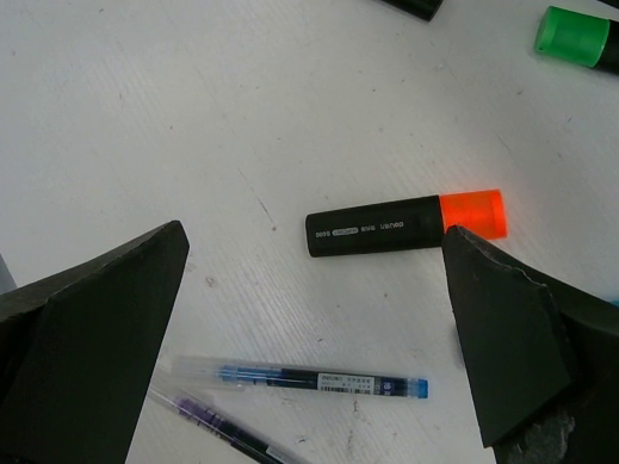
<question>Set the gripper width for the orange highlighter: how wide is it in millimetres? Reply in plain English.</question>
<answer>That'd be about 26 mm.</answer>
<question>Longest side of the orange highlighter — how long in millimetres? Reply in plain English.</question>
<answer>Around 104 mm, longest side.</answer>
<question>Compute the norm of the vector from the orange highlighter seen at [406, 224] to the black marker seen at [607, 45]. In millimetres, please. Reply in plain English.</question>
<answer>I get 141 mm.</answer>
